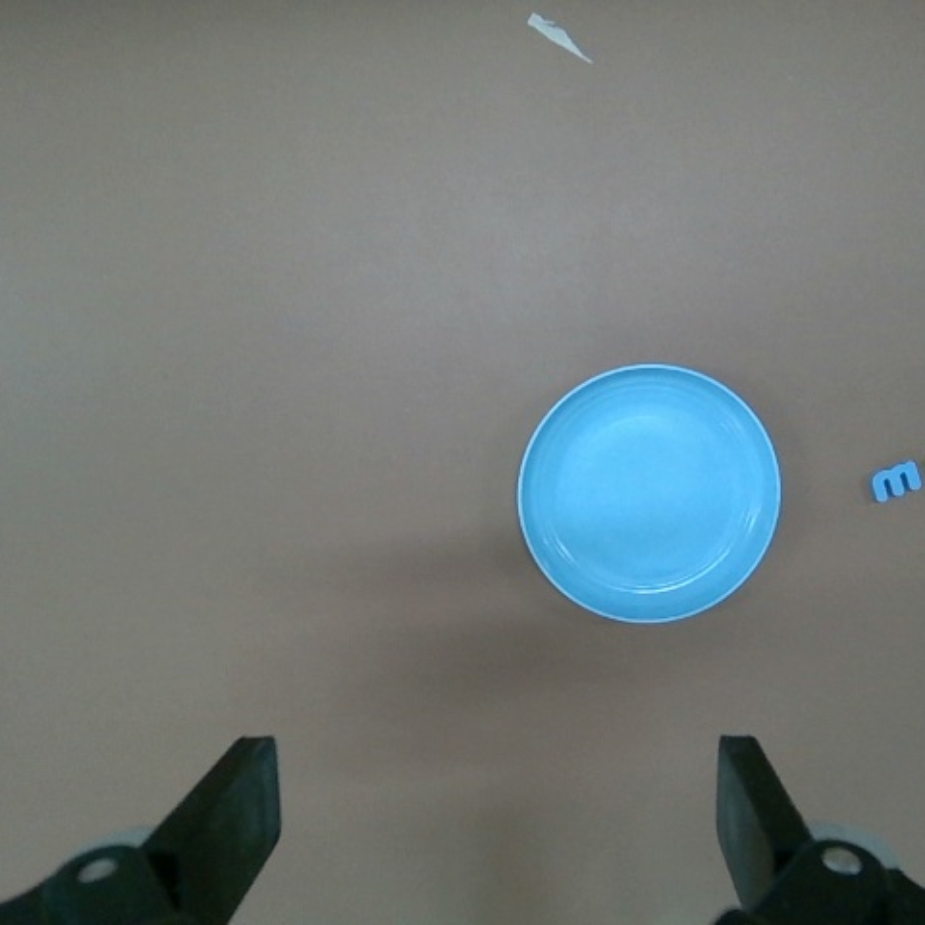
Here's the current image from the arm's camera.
how far forward along the gripper's pointing direction is the blue plate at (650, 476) relative to the finger tips
In mm, please. Number only.
=> 416
In the image from the wrist camera, what shift lines the gripper up on the blue plate? In mm, please.
=> right 89, up 21
